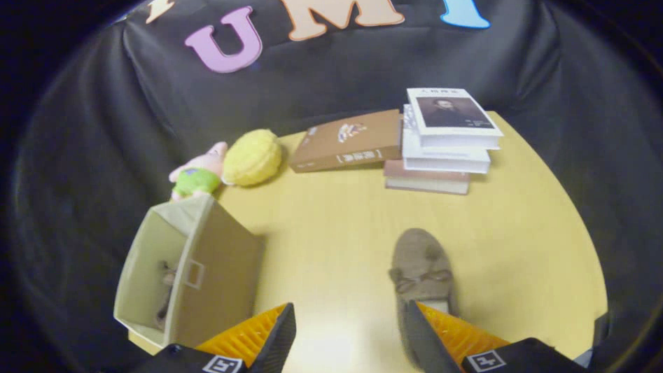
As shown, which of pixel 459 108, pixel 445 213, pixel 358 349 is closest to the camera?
pixel 358 349

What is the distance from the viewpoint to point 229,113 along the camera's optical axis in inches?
34.38

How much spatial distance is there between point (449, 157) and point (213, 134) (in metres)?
0.977

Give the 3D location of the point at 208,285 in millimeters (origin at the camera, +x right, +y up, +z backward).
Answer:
(-187, -157, -273)

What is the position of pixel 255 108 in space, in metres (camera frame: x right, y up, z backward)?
(-0.313, 0.375, -0.859)

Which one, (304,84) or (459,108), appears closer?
(459,108)

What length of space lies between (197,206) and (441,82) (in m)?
0.833

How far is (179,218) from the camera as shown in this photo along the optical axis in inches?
15.31

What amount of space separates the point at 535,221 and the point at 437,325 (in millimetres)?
397

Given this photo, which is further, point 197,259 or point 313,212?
point 313,212

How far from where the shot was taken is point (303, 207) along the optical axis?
0.502 m

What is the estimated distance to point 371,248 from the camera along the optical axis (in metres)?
0.377

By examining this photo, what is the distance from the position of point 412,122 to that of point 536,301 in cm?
50.7

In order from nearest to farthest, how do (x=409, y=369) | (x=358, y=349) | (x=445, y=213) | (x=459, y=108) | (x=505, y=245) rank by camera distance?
(x=409, y=369), (x=358, y=349), (x=505, y=245), (x=445, y=213), (x=459, y=108)

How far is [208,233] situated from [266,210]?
22.4 centimetres

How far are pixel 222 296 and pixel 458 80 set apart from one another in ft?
3.118

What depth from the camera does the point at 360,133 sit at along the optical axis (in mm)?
549

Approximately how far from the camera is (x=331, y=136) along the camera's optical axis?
593 mm

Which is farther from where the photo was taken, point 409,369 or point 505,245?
point 505,245

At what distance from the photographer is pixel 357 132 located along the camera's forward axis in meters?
0.557

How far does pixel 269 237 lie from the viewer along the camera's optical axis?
18.21 inches

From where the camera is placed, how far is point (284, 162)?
0.675 metres

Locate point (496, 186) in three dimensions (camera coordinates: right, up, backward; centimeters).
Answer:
(34.5, 1.4, -39.9)
